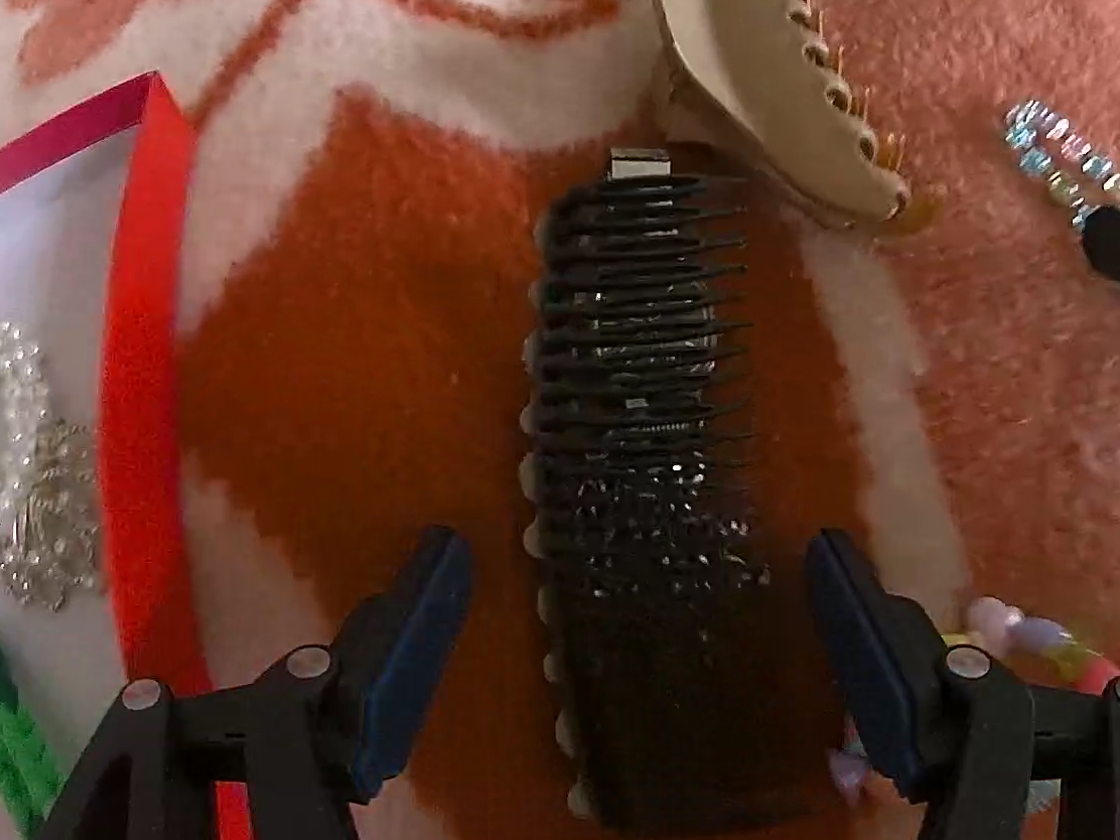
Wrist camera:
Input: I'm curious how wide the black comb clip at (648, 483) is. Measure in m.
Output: around 0.044 m
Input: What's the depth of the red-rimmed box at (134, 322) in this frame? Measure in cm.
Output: around 9.4 cm
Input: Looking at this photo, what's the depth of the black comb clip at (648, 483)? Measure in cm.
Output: around 12.0 cm
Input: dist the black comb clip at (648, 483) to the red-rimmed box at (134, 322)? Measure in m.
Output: around 0.110 m
